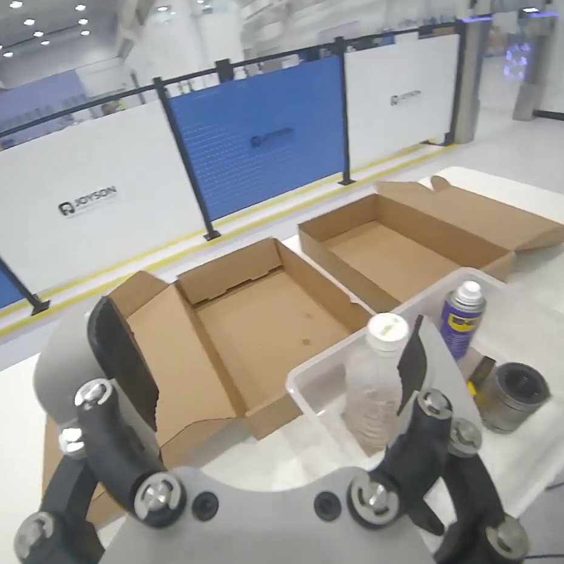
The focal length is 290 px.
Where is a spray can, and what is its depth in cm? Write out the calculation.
Position in the image: (465, 304)
Edge pixels: (443, 310), (477, 326)
Apparent size = √((477 − 443)² + (326 − 310)²) = 38 px
True size ≈ 4.3 cm
Distance = focal length × true size / apparent size = 290 × 4.3 / 38 = 32.8 cm
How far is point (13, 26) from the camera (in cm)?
243.4
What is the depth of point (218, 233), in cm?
243.4
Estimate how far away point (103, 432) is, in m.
0.074
